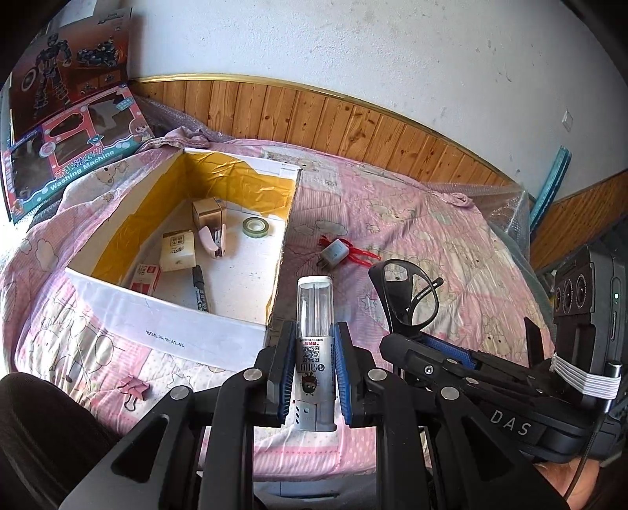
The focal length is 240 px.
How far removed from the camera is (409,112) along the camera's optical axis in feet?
2.104

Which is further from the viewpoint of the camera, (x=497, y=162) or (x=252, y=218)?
(x=497, y=162)

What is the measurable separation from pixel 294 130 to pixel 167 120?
1.464ft

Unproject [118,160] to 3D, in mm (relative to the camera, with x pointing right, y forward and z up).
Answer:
(-511, 433, 277)

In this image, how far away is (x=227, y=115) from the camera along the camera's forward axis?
0.642m

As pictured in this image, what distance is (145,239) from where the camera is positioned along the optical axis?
1.028 feet

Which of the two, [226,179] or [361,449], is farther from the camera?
[226,179]

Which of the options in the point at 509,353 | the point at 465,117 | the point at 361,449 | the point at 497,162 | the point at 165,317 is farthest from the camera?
the point at 497,162

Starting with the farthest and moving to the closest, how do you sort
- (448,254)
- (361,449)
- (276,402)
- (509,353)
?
(448,254) → (509,353) → (361,449) → (276,402)

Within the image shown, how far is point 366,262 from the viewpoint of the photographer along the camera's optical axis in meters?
0.430

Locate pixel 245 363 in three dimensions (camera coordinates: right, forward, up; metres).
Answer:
(-0.074, 0.239, -0.106)

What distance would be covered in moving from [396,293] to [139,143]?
0.721 m

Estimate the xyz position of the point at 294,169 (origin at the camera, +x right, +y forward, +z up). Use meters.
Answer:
(-0.033, 0.390, 0.165)

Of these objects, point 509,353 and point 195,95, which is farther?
point 195,95

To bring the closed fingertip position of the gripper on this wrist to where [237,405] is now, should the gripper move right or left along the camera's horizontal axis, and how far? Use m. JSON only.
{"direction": "left", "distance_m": 0.023}

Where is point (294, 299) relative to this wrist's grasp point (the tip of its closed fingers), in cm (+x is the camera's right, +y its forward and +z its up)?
(-2.8, 22.1, -1.5)

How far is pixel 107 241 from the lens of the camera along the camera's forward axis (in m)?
0.215

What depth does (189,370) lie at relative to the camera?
0.240 metres

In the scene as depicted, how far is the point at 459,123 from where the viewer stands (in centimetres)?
64.1

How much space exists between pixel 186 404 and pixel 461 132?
3.273 ft

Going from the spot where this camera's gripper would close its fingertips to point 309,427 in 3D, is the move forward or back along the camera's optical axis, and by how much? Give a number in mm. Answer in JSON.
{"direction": "back", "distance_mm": 37}

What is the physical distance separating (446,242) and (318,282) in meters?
0.602

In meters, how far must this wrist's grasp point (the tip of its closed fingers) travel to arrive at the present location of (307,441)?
0.183

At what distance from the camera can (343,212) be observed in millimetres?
549

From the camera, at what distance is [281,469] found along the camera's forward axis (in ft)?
0.625

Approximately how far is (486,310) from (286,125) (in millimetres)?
779

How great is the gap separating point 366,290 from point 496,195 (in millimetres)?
912
